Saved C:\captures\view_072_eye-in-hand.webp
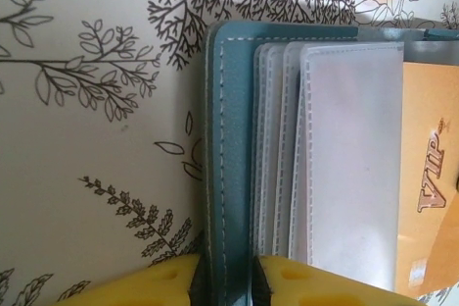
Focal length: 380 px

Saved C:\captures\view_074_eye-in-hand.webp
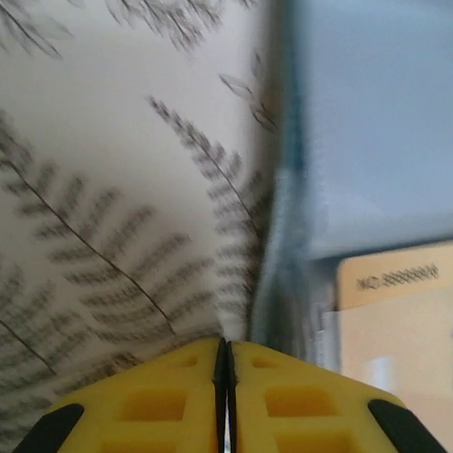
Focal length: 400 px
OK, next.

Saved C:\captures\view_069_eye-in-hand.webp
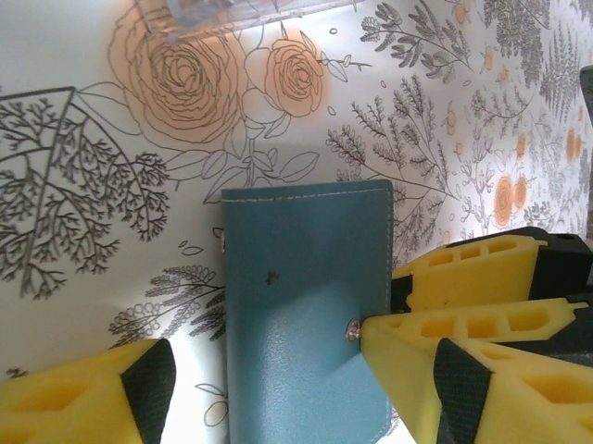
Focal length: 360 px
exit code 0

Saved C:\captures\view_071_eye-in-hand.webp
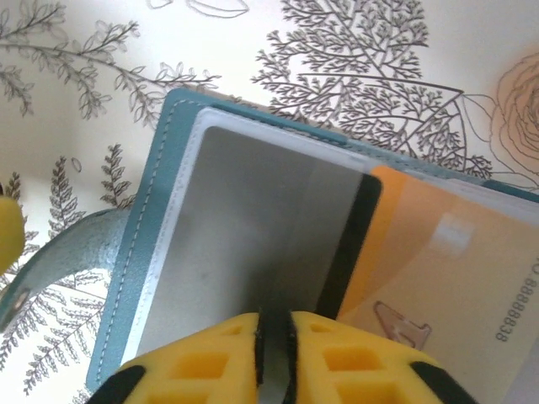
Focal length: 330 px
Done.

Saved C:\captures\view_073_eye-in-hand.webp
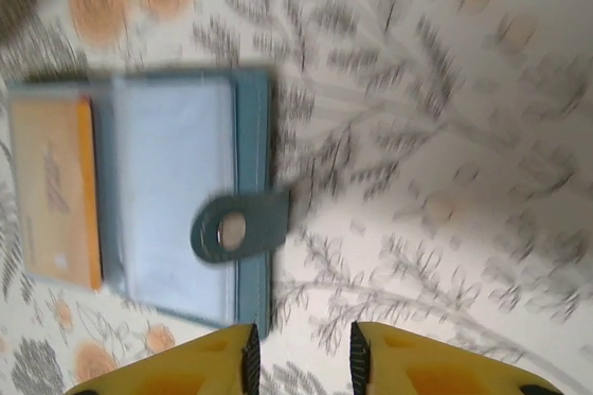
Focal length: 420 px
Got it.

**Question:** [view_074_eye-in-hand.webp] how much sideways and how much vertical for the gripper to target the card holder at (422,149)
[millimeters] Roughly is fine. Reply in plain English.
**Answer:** Shift it 47 millimeters right and 43 millimeters up.

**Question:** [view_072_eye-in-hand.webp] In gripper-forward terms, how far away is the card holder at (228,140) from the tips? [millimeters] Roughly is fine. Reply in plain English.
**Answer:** Approximately 6 millimeters.

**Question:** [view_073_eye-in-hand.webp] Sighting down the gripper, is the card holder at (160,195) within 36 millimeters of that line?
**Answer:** No

